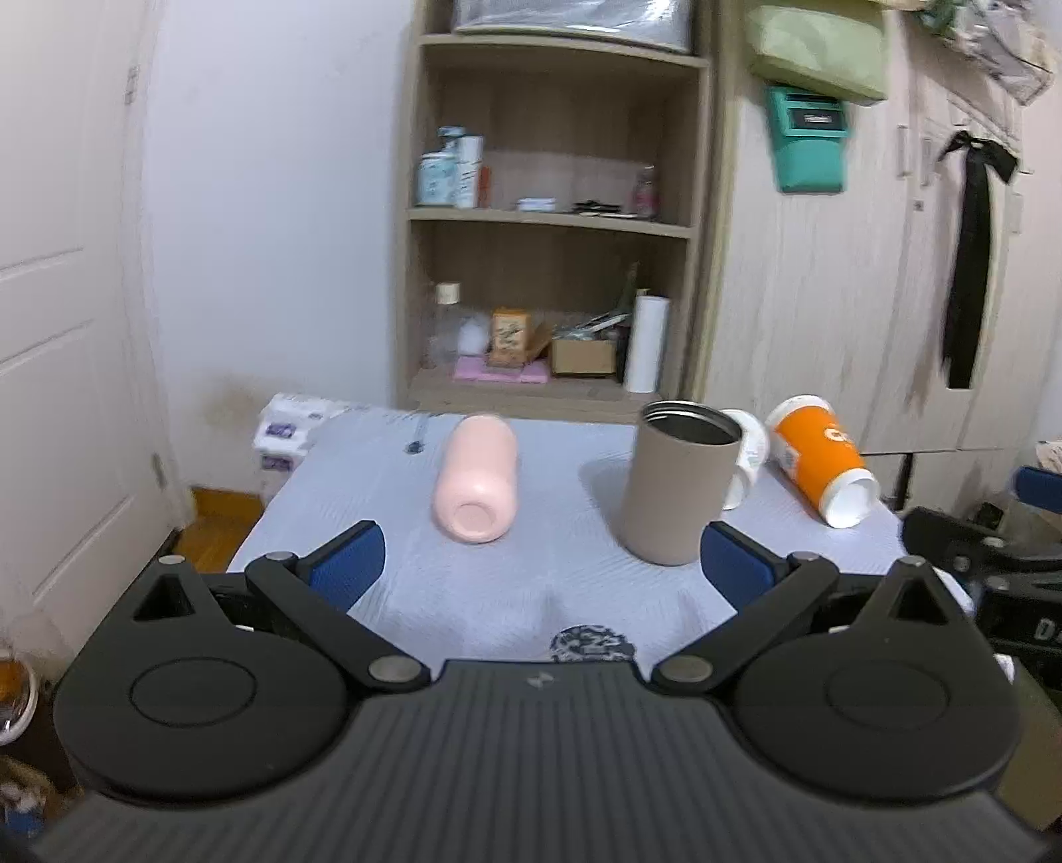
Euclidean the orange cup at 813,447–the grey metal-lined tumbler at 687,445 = 212 mm
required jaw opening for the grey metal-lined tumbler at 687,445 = 67 mm
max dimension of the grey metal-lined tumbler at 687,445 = 119 mm
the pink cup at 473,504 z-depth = 329 mm
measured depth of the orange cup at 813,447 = 419 mm
